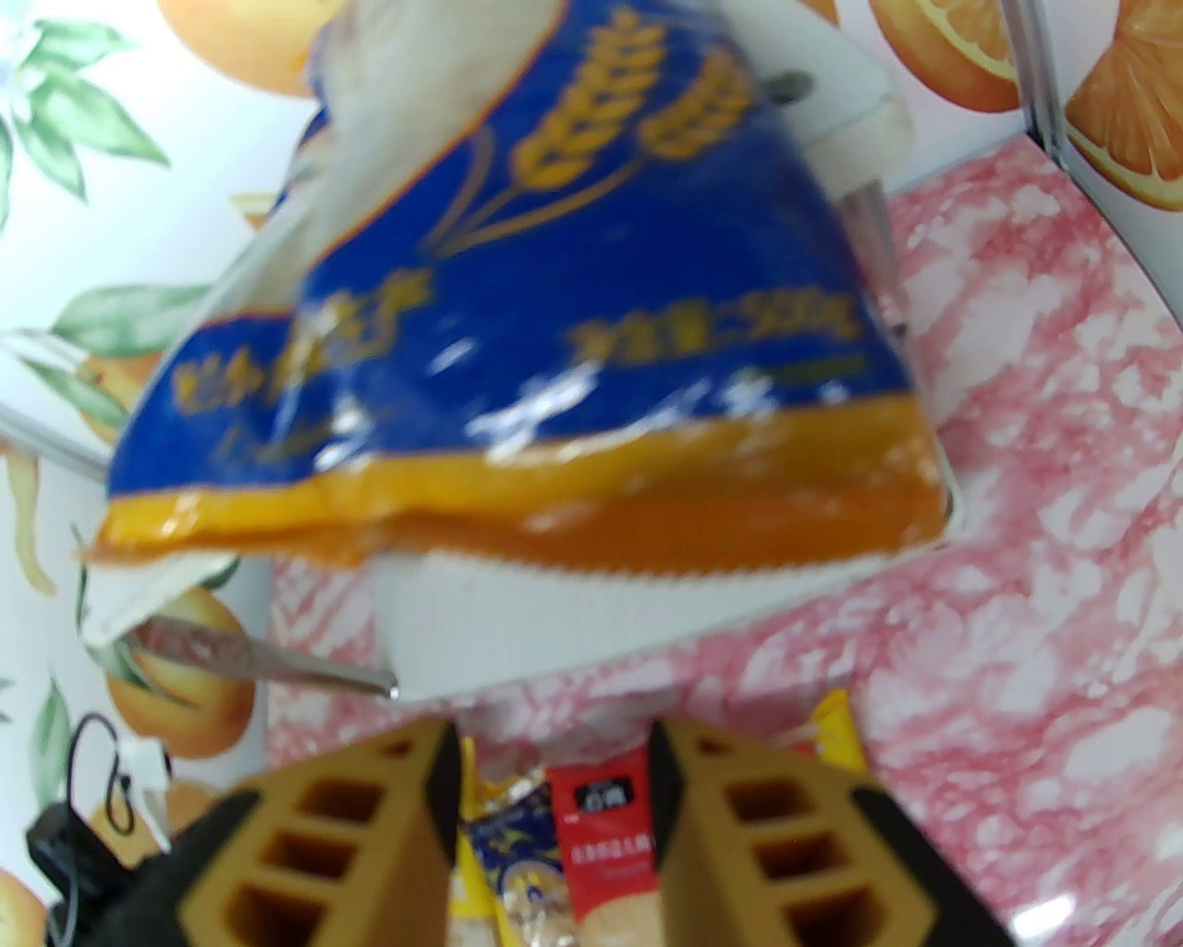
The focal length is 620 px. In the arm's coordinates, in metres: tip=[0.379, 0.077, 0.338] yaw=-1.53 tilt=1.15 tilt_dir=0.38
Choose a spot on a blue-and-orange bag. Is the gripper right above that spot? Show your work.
Blue-and-orange bag: at (552, 311)
Spot straight below the gripper: (874, 746)
Gap right in the picture: about 0.029 m (measured parallel to the ground, though from here the point appears left of the landing spot)
Gap up in the picture: about 0.045 m
Picture right, in the arm's axes = (cos(yaw), sin(yaw)) = (cos(-1.53), sin(-1.53)) = (0.041, -0.999)
Picture up, in the arm's axes = (-sin(yaw), cos(yaw)) = (0.999, 0.041)
Move = gap right * picture right + gap up * picture up = 0.029 * (0.041, -0.999) + 0.045 * (0.999, 0.041) = (0.046, -0.027) m
Goal = tip + move = (0.379, 0.077) + (0.046, -0.027) = (0.425, 0.050) m
Length of the move = sqrt(0.046^2 + (-0.027)^2) = 0.053 m
Lined up (within 0.02 m)? 0.053 >= 0.02, so no
